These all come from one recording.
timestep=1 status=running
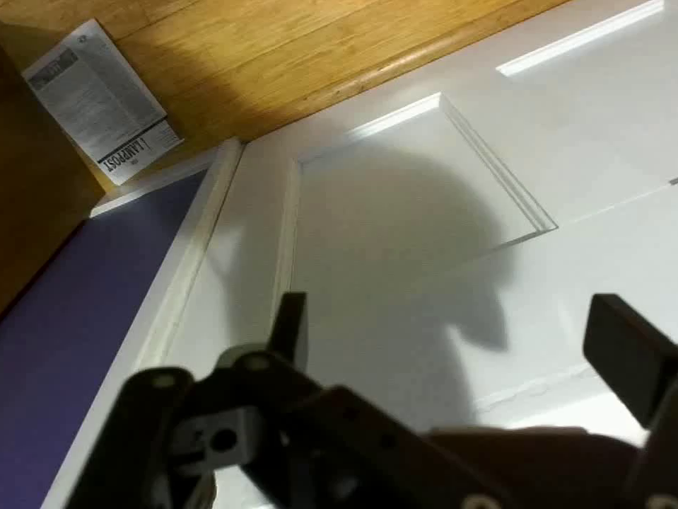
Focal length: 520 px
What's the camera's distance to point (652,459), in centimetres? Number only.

7.9

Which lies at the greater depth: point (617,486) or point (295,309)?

point (295,309)

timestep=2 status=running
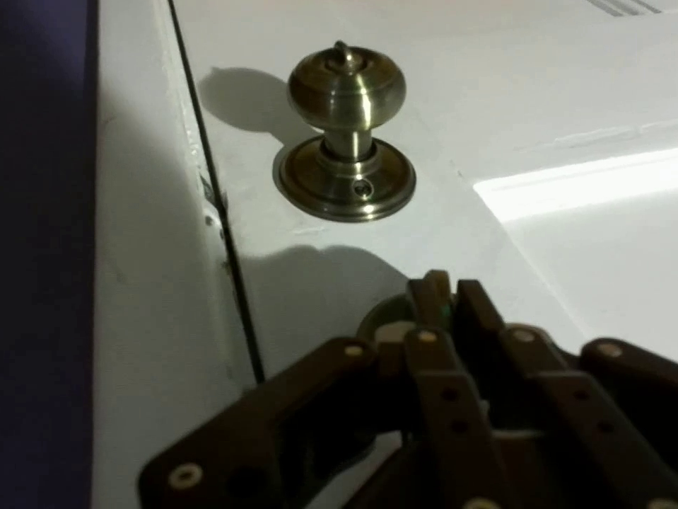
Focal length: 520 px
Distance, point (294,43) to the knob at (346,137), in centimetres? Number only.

17.7

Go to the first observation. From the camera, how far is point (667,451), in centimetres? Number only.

8.1

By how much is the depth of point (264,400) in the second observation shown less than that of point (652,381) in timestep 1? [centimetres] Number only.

2.3

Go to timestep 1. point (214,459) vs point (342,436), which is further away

point (214,459)

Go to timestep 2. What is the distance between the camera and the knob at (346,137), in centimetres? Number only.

23.7

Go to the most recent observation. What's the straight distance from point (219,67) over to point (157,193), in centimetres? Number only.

15.7

